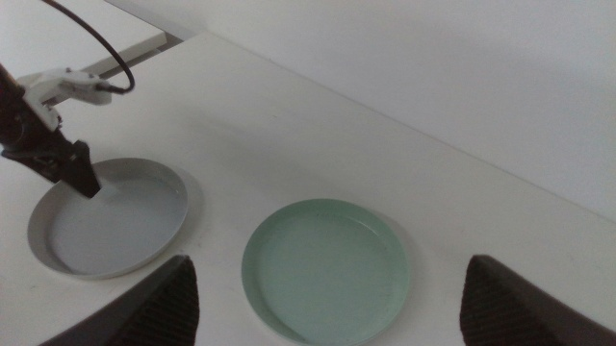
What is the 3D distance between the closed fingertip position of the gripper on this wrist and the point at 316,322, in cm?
36.7

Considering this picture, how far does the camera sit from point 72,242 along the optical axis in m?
0.524

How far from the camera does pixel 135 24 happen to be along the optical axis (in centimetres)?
87.8

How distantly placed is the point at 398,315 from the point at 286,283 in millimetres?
128

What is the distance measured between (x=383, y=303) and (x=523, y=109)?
30.9 cm

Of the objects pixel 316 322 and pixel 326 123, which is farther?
pixel 326 123

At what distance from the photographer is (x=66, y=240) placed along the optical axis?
0.526 metres

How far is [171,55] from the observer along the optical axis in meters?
0.808

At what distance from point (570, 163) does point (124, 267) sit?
568 mm

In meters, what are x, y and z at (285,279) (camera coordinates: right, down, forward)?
(-0.026, 0.122, 0.497)

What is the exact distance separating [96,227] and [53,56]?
43.5cm

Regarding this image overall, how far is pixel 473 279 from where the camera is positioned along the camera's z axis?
112 millimetres

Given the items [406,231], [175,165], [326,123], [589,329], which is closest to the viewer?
[589,329]

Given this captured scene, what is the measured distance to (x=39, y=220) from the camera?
0.536 meters

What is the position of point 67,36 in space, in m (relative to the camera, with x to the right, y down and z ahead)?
(-0.467, -0.264, 0.849)

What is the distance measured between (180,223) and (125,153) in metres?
0.172

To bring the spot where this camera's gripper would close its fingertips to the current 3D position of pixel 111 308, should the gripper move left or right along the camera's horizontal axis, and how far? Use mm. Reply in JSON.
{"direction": "left", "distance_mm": 45}

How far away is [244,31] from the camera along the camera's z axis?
83.3 centimetres

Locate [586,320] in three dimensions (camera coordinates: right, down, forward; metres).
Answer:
(0.053, 0.029, 0.084)

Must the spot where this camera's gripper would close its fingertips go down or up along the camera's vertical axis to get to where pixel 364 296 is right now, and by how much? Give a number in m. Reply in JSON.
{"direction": "down", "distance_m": 0.107}

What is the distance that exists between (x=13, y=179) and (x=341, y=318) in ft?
1.555

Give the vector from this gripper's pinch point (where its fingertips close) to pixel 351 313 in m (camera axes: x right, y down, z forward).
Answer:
(0.040, 0.121, 0.351)

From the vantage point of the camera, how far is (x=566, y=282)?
514 millimetres

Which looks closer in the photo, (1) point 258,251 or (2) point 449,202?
(1) point 258,251

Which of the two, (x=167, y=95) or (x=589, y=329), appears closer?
(x=589, y=329)

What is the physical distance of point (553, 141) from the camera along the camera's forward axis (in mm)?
565

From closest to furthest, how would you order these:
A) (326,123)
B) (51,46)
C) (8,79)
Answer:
(8,79), (326,123), (51,46)
